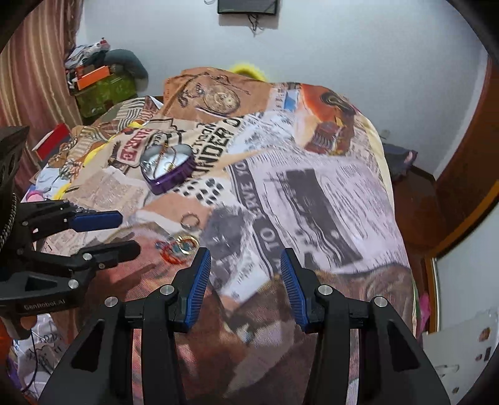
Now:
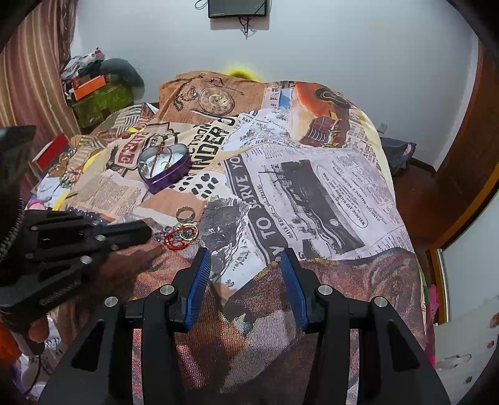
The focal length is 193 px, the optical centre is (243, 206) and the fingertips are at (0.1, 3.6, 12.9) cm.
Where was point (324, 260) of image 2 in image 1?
[323, 273]
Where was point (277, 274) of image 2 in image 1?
[279, 287]
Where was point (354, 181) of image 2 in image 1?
[356, 192]
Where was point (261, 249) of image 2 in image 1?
[265, 261]
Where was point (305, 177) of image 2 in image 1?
[308, 187]
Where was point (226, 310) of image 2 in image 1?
[230, 321]
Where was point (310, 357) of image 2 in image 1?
[309, 362]
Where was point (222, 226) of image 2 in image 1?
[226, 235]
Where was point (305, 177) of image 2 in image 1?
[309, 186]
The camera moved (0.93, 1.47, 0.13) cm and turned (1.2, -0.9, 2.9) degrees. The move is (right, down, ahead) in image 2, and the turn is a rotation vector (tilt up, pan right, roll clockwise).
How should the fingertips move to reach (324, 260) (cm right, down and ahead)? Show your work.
Same point in image 1: (323, 273)
Lens distortion: too large to triangulate
Depth ≈ 17.8 cm
Right of the camera ≈ 8.2 cm
Down from the camera ≈ 5.6 cm
Offset = (right, down, depth) − fingertips = (8.2, 5.6, 17.8) − (0.1, 3.6, 12.9) = (8.1, 2.0, 4.9) cm
If I closed now, would that point be between the fingertips? no
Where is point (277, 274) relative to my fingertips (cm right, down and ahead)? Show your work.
Same point in image 1: (279, 287)
Lens distortion: too large to triangulate
Depth ≈ 15.7 cm
Right of the camera ≈ 2.9 cm
Down from the camera ≈ 5.9 cm
Offset = (right, down, depth) − fingertips = (2.9, 5.9, 15.7) − (0.1, 3.6, 12.9) = (2.8, 2.3, 2.8) cm
If I closed now, would that point be between the fingertips? no
